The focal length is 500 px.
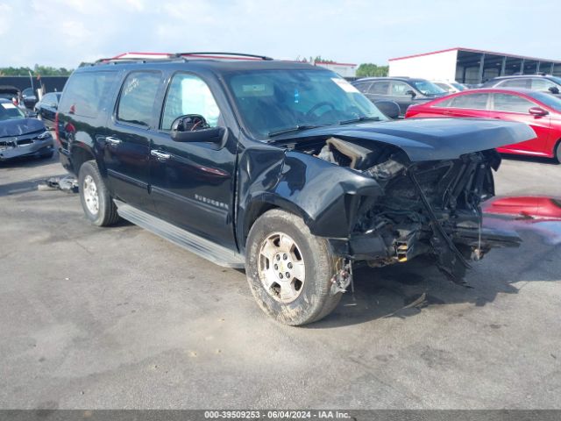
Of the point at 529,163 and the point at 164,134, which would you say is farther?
the point at 529,163

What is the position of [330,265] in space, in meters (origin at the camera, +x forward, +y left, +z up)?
(3.34, -0.34, -0.37)

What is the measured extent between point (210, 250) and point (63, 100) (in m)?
3.75

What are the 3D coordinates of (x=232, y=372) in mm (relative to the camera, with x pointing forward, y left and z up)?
(3172, 303, -1025)

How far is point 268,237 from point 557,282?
2.66 metres

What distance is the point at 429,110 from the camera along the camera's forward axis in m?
11.8

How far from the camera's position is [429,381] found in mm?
3021

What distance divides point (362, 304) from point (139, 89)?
3120 millimetres

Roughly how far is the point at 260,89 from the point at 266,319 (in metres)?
1.97

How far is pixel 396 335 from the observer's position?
3.56 m

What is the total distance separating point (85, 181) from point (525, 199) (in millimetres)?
6112

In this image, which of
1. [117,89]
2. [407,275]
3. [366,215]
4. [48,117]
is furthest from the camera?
[48,117]

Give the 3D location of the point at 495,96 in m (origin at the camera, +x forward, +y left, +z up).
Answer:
(10.78, -4.63, 2.44)

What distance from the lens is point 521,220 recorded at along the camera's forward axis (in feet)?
20.3

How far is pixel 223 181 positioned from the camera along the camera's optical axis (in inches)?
160

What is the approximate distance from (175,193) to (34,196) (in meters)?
4.71

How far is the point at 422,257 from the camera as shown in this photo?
474 cm

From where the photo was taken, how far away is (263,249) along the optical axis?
3.77 m

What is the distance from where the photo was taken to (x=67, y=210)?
7289mm

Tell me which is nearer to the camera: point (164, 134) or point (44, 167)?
point (164, 134)

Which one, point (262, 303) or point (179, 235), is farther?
point (179, 235)

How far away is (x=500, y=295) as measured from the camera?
4.18m

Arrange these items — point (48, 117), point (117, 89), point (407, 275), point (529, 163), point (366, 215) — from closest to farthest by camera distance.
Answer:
point (366, 215), point (407, 275), point (117, 89), point (529, 163), point (48, 117)
